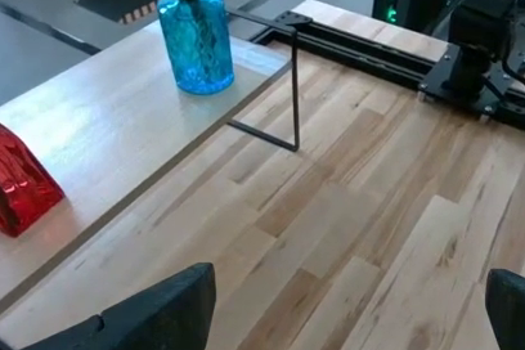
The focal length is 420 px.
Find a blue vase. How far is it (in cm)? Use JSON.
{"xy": [192, 8], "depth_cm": 38.4}
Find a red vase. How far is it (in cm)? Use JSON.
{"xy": [5, 191], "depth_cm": 30.1}
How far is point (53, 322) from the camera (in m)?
0.430
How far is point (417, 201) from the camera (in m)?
0.552
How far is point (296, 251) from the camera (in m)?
0.496
